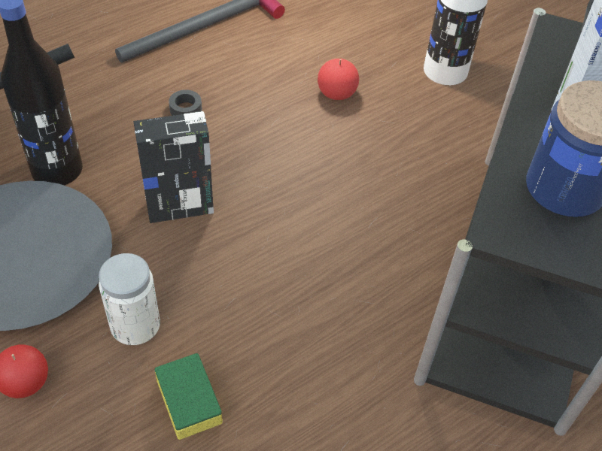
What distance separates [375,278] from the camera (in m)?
1.139

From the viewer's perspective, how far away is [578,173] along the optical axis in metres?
0.793

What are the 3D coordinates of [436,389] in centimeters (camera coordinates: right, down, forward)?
(17.0, 20.7, 103.8)

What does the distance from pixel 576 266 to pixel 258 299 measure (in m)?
0.448

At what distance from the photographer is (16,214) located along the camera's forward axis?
1173 millimetres

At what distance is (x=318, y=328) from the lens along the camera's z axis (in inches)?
42.72

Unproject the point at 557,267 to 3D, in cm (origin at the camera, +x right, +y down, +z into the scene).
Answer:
(25.2, 4.1, 80.8)

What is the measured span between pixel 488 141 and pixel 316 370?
500 mm

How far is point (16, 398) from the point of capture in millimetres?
985

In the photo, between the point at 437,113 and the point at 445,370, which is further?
the point at 437,113

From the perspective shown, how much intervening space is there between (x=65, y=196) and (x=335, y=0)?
0.644 m

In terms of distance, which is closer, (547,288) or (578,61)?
(578,61)

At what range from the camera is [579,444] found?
3.284 feet

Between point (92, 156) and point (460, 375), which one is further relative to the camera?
point (92, 156)

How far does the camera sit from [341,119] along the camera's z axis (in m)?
1.328

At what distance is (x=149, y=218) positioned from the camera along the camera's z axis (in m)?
1.171

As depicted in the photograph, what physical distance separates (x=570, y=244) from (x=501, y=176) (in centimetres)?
10.5
